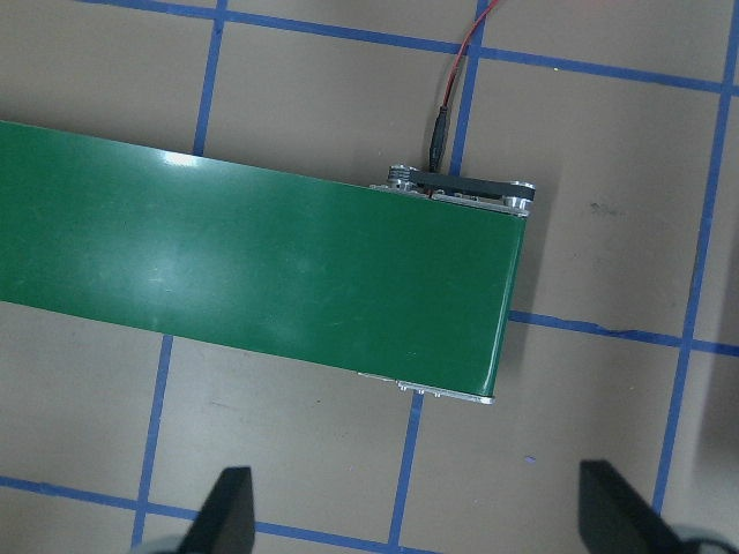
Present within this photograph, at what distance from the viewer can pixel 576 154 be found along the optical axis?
0.493 metres

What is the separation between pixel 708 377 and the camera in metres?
0.495

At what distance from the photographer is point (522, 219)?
1.409 feet

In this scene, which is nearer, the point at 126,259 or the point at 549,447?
the point at 126,259

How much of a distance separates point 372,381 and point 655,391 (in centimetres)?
26.4

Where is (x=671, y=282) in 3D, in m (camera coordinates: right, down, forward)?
(0.275, 0.006, 0.493)

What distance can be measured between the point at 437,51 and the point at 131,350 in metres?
0.403

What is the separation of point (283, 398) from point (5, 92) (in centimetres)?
39.5

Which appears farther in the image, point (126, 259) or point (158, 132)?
point (158, 132)

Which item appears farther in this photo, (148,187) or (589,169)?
(589,169)

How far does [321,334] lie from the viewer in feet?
1.433

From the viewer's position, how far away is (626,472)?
1.640ft

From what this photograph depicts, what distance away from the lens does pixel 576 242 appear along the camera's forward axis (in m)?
0.495

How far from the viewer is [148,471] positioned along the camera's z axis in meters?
0.514

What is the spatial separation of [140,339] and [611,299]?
0.445 meters

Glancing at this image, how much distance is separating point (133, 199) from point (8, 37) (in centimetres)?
23.3

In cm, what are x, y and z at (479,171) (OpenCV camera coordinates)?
(9.8, -9.7, 49.6)

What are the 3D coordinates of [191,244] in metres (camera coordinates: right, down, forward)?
(-0.151, -0.026, 0.439)

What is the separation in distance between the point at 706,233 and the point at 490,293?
228mm

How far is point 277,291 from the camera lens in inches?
17.22

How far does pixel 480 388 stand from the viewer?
432mm
